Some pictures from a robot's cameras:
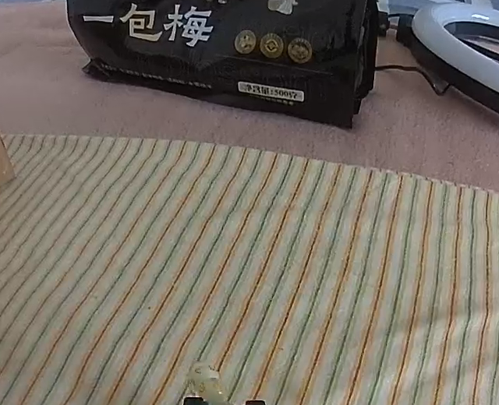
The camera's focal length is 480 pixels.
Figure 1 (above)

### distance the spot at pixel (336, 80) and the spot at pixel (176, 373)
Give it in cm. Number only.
20.4

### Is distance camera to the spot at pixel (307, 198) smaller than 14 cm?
Nope.

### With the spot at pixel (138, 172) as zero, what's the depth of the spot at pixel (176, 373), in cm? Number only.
-9.3

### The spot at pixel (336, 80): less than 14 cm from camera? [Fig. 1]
Nope.

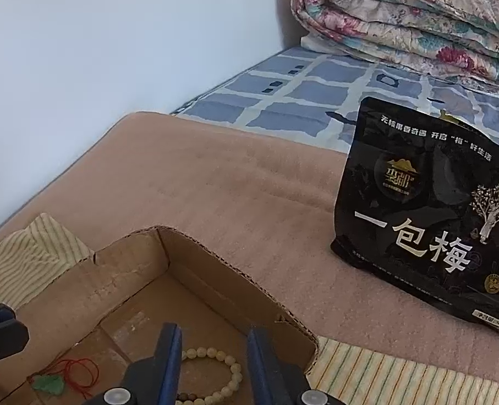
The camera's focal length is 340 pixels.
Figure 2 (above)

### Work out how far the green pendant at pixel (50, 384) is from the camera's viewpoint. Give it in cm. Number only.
20.4

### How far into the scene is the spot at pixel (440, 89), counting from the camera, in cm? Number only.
74.3

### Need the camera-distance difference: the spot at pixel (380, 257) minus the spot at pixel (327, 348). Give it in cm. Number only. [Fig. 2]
4.6

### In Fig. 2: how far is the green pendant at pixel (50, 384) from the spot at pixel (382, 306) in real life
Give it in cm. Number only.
28.6

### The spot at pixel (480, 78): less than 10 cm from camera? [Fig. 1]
Nope.

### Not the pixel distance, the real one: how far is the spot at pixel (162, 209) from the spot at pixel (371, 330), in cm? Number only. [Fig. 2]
25.4

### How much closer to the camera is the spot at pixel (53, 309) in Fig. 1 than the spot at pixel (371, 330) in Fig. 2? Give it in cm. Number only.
3.8

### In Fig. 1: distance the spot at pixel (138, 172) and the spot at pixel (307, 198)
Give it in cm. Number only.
10.1

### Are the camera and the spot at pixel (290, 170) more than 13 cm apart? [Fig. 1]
Yep.

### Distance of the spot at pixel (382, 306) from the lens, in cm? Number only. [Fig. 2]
27.0

